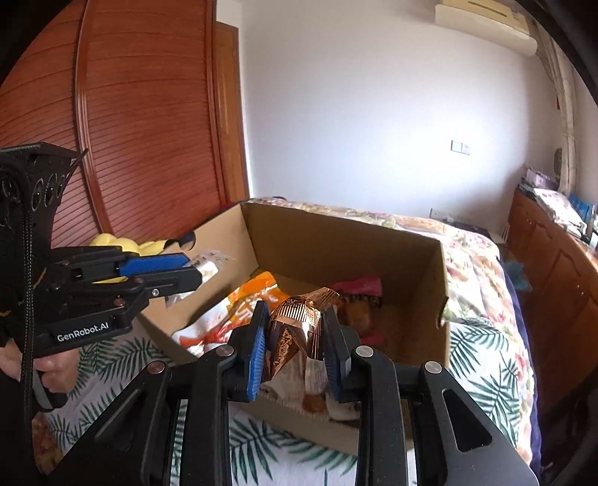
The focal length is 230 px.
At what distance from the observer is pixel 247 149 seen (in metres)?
2.120

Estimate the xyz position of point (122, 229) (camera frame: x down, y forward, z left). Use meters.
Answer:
(-0.072, 0.719, 0.664)

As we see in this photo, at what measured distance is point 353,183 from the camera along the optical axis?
1871mm

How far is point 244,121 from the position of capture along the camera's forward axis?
1965mm

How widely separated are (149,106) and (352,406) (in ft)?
3.568

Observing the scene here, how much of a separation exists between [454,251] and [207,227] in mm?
1011

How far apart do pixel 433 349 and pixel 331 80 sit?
194.8 centimetres

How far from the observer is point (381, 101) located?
55.48 inches

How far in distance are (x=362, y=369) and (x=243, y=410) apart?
198 millimetres

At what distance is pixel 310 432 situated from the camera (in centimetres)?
13.1

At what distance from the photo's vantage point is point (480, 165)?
1275 millimetres

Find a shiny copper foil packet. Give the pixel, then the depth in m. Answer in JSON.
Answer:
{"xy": [299, 325], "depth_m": 0.098}

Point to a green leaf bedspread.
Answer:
[482, 359]

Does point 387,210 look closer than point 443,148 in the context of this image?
No

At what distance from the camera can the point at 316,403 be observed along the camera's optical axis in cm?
19.2

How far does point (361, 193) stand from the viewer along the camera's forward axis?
6.181 ft

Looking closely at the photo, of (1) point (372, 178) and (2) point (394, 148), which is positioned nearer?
(2) point (394, 148)

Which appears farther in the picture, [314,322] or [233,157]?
[233,157]

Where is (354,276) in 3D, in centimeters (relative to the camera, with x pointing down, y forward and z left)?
(4.1, 32.2, -8.9)
